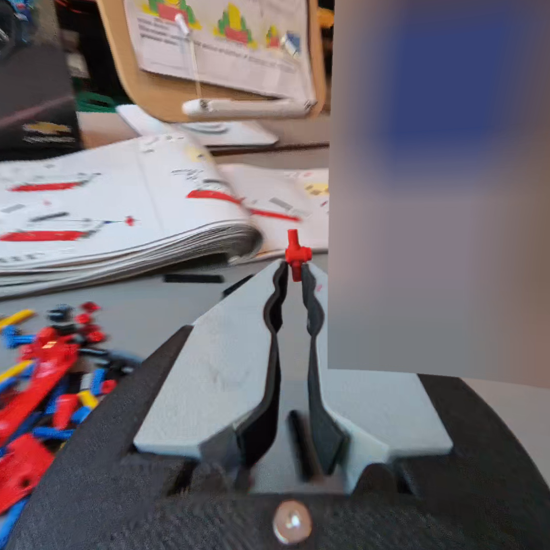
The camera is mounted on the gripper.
the surface at (280, 224) depth from viewpoint (inches):
14.3
the surface at (129, 302) → the surface at (463, 392) length (inches):
9.3
depth to the surface at (463, 392) (inches):
2.8
nearer to lens (the surface at (303, 400) / the surface at (129, 302)):
surface at (303, 400)
estimated depth of the surface at (84, 222) (inches):
11.2
the surface at (318, 300)/the surface at (173, 254) closer to camera:
surface at (318, 300)
